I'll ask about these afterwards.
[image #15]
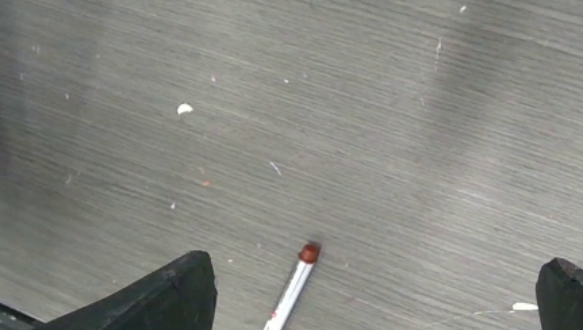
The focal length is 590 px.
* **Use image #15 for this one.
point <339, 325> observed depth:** 355 millimetres
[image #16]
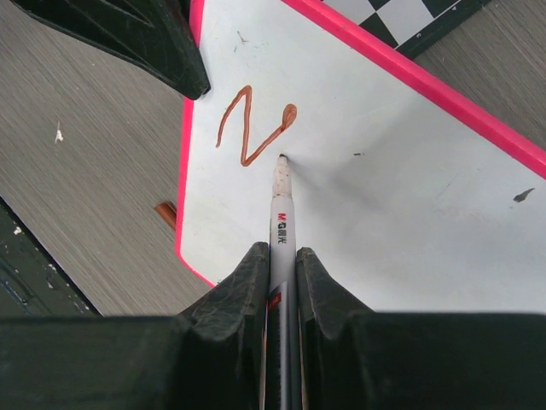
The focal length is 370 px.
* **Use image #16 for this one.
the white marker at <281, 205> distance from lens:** 149 millimetres
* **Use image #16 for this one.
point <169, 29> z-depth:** 147 millimetres
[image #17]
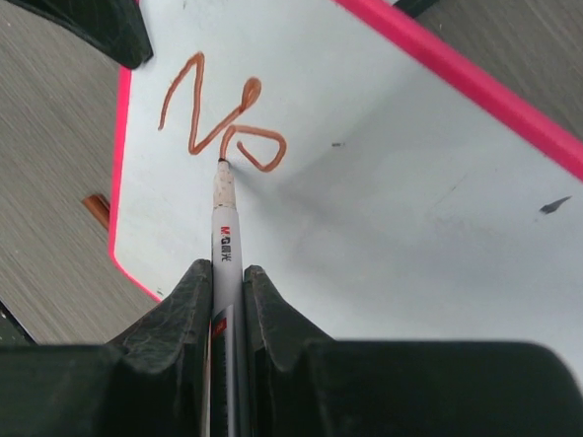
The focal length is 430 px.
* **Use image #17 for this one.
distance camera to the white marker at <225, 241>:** 140 millimetres
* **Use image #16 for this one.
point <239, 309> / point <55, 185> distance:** 396 millimetres
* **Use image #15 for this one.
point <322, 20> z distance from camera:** 316 millimetres
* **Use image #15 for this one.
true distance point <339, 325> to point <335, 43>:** 168 millimetres
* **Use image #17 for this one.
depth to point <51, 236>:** 356 millimetres
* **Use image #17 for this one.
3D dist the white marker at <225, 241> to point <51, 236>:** 290 millimetres
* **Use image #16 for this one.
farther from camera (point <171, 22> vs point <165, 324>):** point <171, 22>
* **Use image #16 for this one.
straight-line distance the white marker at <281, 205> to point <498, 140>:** 80 millimetres
